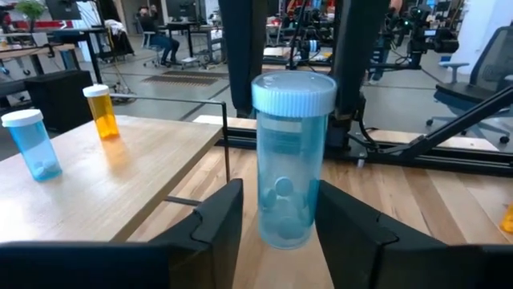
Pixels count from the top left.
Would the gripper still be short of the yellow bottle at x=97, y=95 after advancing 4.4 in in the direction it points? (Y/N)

Y

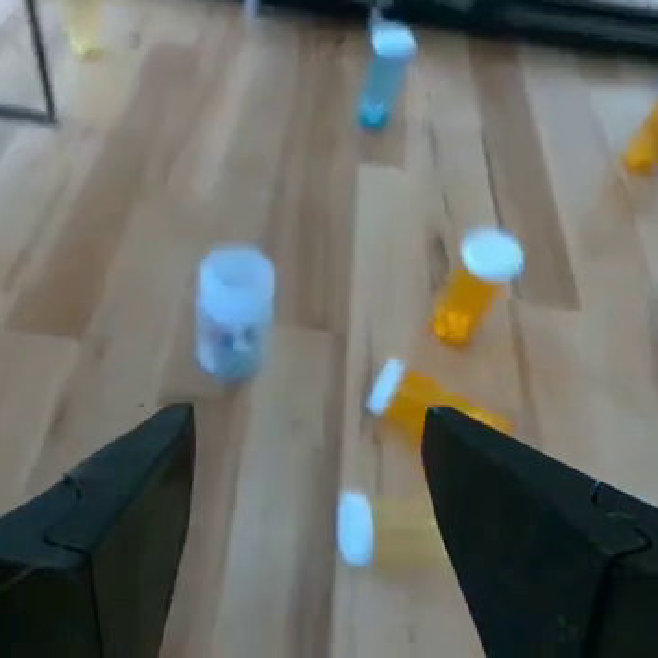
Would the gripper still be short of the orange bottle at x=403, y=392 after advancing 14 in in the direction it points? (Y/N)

N

